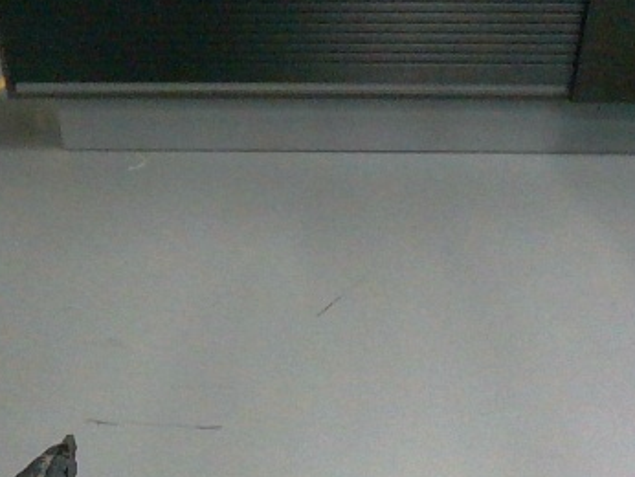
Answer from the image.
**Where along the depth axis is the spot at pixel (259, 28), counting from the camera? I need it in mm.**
Approximately 1671 mm

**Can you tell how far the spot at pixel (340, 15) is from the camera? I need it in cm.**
Approximately 165.6 cm

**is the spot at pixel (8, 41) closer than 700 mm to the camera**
No

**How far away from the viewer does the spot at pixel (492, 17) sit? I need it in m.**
Approximately 1.651 m

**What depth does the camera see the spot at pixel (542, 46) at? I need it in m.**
Approximately 1.675 m

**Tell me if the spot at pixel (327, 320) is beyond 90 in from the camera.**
No

